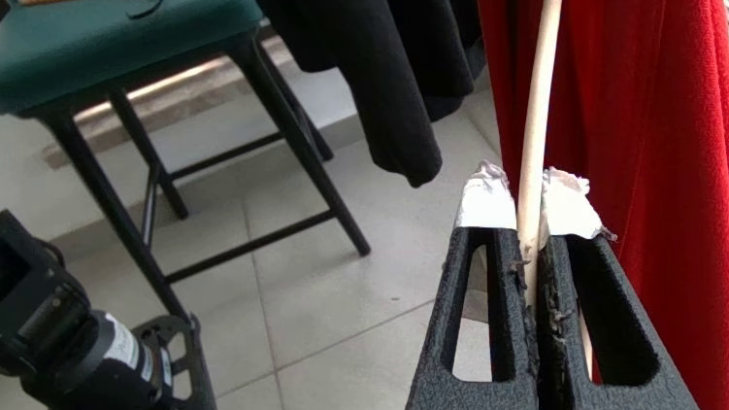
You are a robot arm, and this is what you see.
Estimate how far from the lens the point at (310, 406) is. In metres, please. 1.16
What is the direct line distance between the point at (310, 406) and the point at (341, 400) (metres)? 0.06
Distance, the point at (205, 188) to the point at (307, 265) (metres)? 0.48
